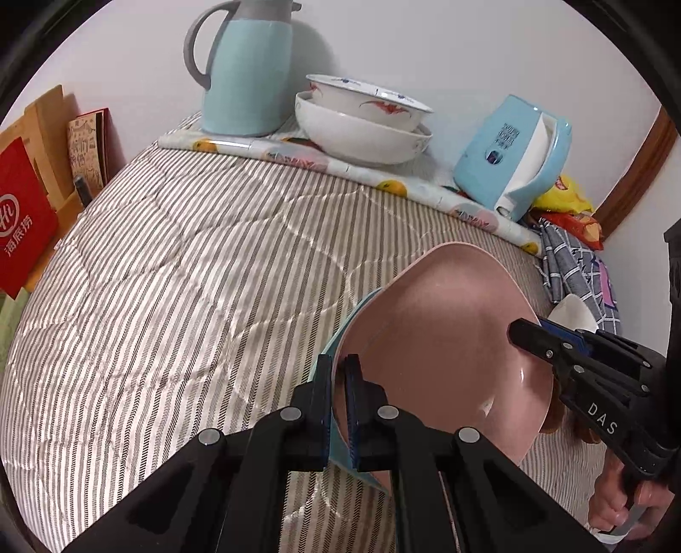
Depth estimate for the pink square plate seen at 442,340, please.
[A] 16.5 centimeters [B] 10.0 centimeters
[A]
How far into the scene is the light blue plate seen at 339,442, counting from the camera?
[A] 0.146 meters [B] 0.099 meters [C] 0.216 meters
[B]
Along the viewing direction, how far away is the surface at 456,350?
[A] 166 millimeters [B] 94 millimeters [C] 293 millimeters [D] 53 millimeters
[A]
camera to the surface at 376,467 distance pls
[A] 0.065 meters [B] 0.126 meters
[A]
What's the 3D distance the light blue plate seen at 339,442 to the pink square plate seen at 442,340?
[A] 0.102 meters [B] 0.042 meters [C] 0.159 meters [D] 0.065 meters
[A]
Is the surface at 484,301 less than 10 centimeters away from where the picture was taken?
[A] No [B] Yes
[A]
